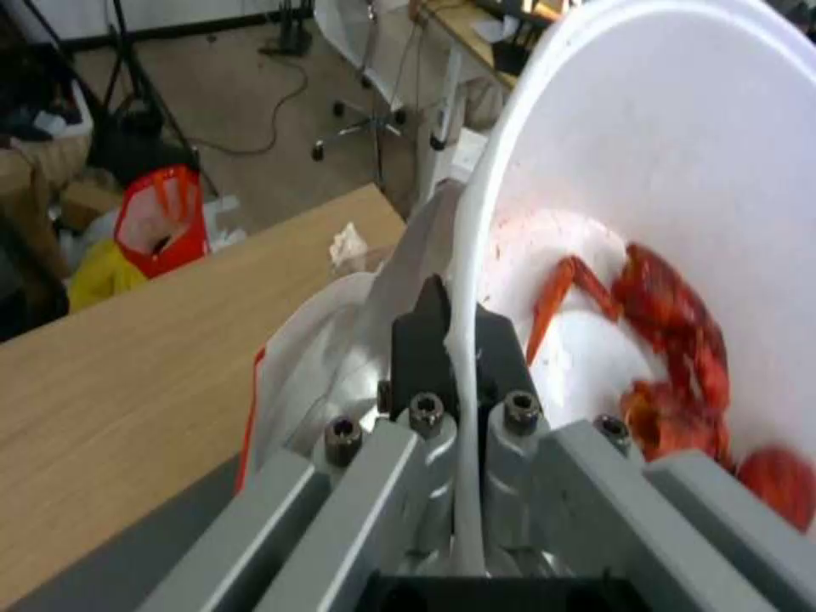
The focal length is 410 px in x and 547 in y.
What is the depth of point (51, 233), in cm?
133.3
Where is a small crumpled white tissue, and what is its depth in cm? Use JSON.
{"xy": [344, 242], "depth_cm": 71.3}
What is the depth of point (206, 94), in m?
2.290
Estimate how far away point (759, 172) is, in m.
0.192
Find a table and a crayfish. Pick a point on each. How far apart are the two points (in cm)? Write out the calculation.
Table: at (170, 340), depth ≈ 57.0 cm
Crayfish: at (672, 340), depth ≈ 20.8 cm
Gap in the image plane ≈ 46.6 cm
Depth gap = 57.0 - 20.8 = 36.2 cm
Straight-line distance = √(gap in the image plane² + depth gap²) = √(46.6² + 36.2²) = 59.0 cm
